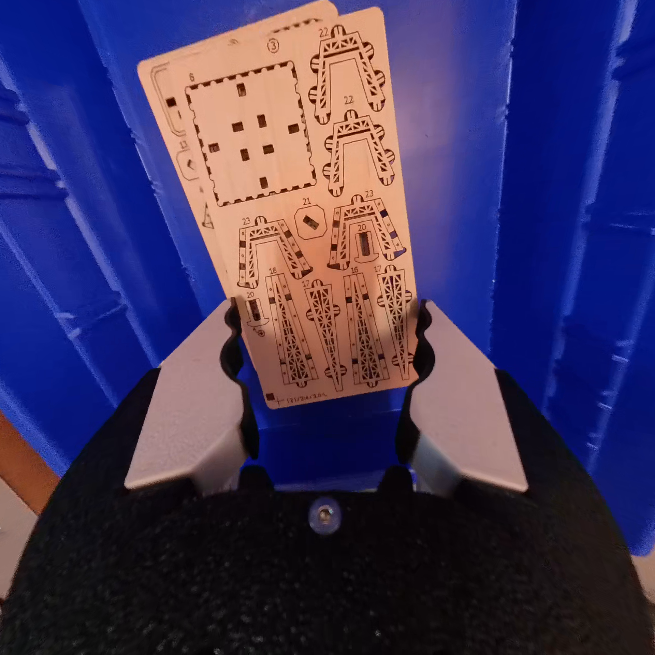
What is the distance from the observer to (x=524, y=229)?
5.41 inches

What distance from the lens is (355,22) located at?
0.325 ft

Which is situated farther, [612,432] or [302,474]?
[302,474]

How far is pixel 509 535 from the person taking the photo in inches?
2.00

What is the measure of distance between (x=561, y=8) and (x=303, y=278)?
0.137m

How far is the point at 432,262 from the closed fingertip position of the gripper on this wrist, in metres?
0.068

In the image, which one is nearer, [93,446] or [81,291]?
[93,446]

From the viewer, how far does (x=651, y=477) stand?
0.338ft

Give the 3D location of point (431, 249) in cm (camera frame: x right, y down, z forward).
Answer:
(6.1, -4.6, 16.2)

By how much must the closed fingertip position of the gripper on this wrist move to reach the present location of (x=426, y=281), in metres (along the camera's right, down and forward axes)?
(0.061, -0.014, 0.017)

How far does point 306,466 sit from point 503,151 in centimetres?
21.7

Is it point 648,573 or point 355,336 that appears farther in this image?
point 648,573

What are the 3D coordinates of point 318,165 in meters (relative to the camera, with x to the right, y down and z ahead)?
(-0.004, -0.067, 0.113)

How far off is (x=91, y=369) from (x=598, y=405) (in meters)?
0.208

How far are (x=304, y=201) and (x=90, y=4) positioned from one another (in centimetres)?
12.4

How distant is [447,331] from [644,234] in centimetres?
6.7

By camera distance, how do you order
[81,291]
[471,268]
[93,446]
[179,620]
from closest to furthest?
[179,620] < [93,446] < [81,291] < [471,268]

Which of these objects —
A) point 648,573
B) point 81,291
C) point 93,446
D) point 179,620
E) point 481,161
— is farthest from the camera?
point 648,573

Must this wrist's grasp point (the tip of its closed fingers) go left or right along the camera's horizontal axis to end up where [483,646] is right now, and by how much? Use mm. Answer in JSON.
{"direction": "right", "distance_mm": 21}

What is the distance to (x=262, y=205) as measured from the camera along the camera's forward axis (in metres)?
0.120

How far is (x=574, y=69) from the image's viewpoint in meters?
0.100

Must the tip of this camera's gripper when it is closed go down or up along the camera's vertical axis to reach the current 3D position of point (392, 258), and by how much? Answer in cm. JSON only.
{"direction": "up", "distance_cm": 1.8}

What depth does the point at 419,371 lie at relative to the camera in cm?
10.5

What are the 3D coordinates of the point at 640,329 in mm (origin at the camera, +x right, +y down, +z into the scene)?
(109, 1, 96)

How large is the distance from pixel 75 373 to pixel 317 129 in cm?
13.1

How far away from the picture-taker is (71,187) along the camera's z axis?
0.106m

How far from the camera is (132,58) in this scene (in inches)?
4.93
